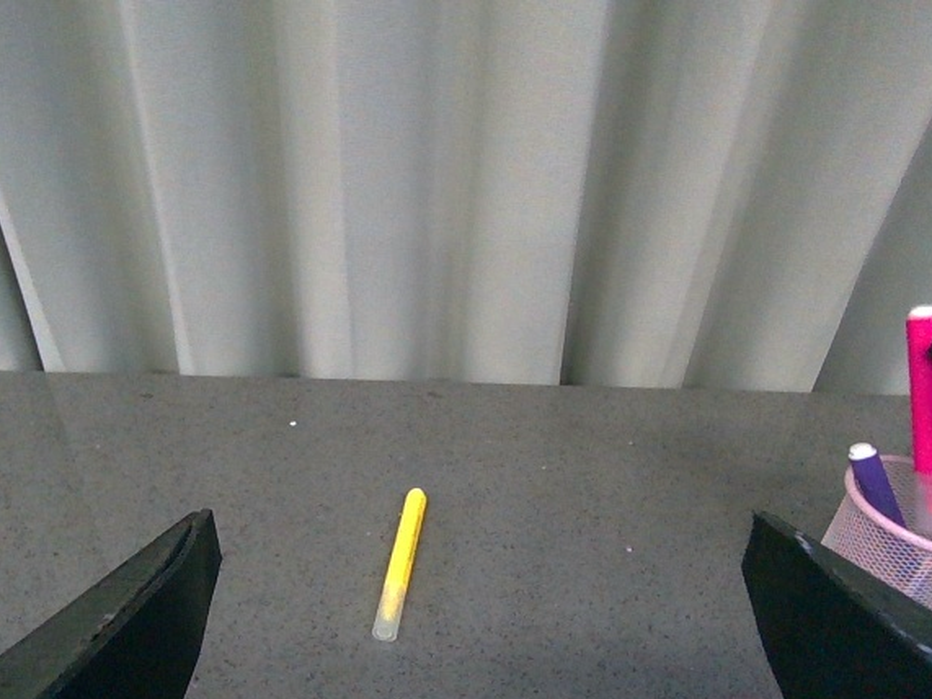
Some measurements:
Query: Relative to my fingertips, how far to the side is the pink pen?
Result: 26.0cm right
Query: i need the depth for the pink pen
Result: 34.2cm
